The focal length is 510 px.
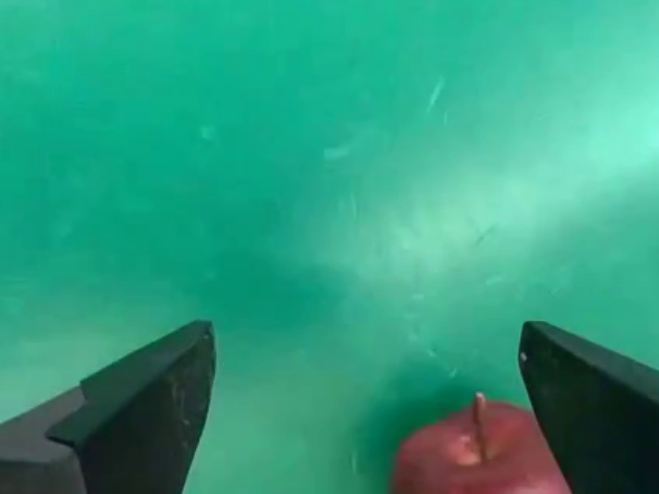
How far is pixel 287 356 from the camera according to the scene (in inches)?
7.07

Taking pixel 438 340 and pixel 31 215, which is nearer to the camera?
pixel 31 215

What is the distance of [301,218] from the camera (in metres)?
0.18

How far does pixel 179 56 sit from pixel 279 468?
0.485 ft

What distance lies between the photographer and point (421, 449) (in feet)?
0.51

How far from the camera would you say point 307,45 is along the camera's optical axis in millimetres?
176

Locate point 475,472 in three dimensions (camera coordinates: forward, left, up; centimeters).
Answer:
(14.6, -4.3, -6.6)

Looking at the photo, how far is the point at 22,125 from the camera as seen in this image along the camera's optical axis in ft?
0.54

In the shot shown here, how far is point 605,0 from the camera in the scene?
7.56 inches

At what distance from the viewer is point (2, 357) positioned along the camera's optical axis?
0.542ft

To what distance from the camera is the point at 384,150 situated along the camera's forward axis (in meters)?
0.18

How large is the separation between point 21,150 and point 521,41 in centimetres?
17.9

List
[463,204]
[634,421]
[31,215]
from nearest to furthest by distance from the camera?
[634,421], [31,215], [463,204]

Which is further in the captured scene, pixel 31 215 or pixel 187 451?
pixel 31 215

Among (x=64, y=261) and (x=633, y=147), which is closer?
(x=64, y=261)

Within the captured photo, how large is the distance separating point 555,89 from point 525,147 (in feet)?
0.08

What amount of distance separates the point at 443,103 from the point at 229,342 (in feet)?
0.38

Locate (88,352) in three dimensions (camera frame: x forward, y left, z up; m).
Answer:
(0.169, 0.082, -0.036)

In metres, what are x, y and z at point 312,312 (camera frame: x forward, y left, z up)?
(0.180, 0.006, -0.023)

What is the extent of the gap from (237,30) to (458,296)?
12.3 cm

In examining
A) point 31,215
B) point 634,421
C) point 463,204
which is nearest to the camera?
point 634,421

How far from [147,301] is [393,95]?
0.11m

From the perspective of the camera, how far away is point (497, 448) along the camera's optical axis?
15.1cm
